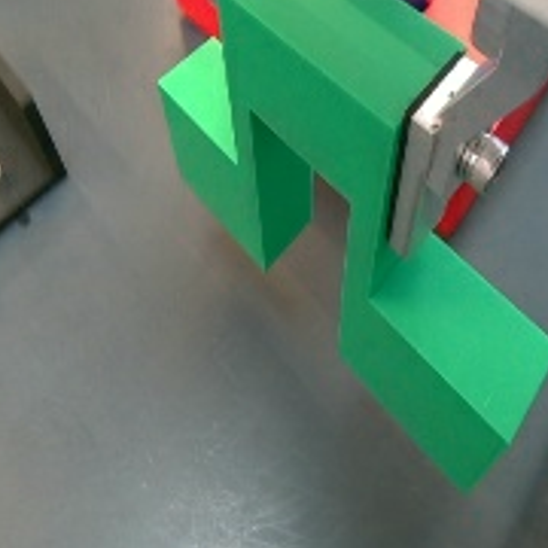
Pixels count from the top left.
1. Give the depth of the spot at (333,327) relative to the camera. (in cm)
I'd estimate 24.3 centimeters.
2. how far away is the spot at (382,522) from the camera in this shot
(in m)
That's 0.207 meters.
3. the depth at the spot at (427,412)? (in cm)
The depth is 15.9 centimeters.
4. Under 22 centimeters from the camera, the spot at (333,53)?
yes
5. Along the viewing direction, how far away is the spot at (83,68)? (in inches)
Around 12.9 inches.
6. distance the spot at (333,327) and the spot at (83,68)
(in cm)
About 22.1 centimeters.
